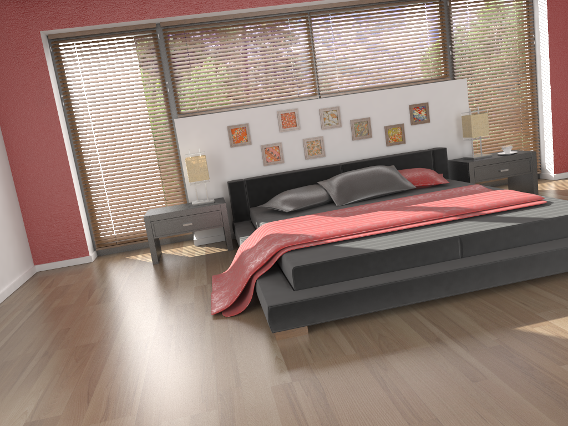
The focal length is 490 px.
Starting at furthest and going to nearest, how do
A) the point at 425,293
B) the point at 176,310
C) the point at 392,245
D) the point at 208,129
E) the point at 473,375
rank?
1. the point at 208,129
2. the point at 176,310
3. the point at 392,245
4. the point at 425,293
5. the point at 473,375

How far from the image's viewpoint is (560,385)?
5.64 feet

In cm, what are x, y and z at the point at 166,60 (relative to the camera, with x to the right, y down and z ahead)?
(-112, -145, 469)

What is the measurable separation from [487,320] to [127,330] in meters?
1.92

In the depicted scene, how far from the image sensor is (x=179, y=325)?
9.08ft

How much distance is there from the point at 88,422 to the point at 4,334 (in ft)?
4.86

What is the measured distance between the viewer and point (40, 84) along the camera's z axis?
4.34 metres

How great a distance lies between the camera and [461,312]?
241cm

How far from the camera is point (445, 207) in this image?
3.12 m

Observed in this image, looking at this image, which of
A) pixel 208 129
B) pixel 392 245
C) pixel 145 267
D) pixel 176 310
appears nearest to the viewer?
pixel 392 245

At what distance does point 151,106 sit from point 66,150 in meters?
0.87

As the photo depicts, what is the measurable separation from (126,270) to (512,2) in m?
4.77

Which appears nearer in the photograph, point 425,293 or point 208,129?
point 425,293

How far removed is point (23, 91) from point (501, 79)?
4.74 metres

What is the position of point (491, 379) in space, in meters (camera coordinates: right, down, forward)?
(0.77, 0.62, 1.82)

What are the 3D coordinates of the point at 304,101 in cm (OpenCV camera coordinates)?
(19, -106, 467)

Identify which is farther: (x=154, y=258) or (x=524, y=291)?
(x=154, y=258)

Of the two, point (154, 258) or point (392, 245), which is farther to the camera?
point (154, 258)

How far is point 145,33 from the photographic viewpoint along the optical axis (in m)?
4.63

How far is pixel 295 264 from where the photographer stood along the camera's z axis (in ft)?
8.33

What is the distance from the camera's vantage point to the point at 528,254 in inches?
100

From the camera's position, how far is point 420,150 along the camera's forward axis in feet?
16.2

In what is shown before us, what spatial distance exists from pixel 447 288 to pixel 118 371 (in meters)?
1.65
